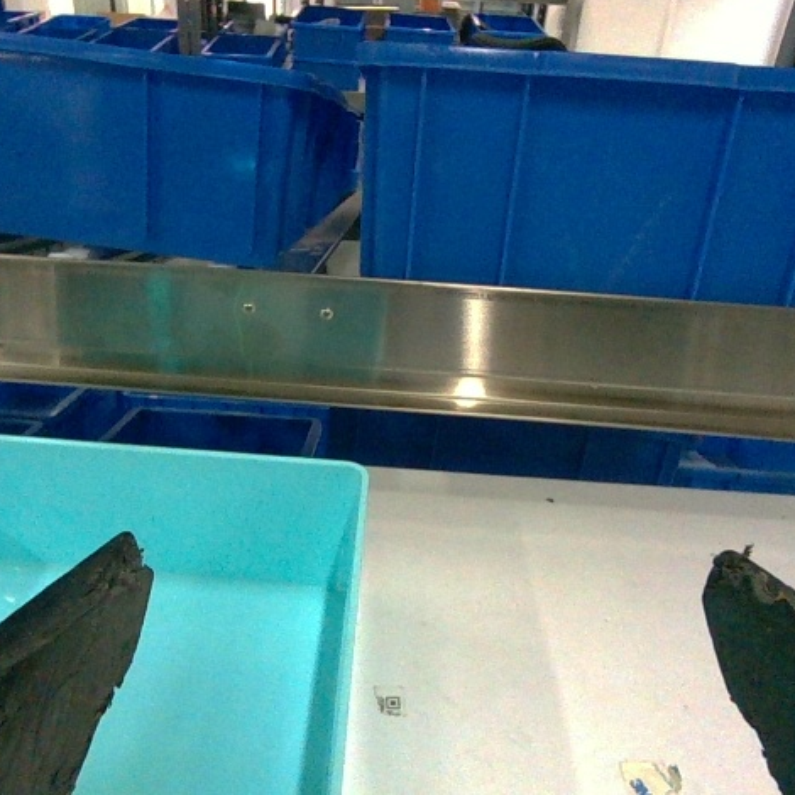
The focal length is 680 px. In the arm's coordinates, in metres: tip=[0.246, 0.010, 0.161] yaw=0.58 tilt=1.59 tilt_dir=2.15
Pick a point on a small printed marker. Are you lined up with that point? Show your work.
Small printed marker: at (391, 702)
Where the gripper would land if lowered vertically: below the picture
Offset right in the picture ≈ 0.013 m
Offset up in the picture ≈ 0.177 m
Picture right, in the arm's axes = (cos(yaw), sin(yaw)) = (cos(0.58), sin(0.58)) = (0.836, 0.548)
Picture up, in the arm's axes = (-sin(yaw), cos(yaw)) = (-0.548, 0.836)
Move = offset right × picture right + offset up × picture up = 0.013 × (0.836, 0.548) + 0.177 × (-0.548, 0.836) = (-0.086, 0.155) m
Goal = tip + move = (0.246, 0.010) + (-0.086, 0.155) = (0.160, 0.165) m
Distance to move = √((-0.086)² + 0.155²) = 0.177 m
Lined up (within 0.02 m)? 0.177 ≥ 0.02, so no
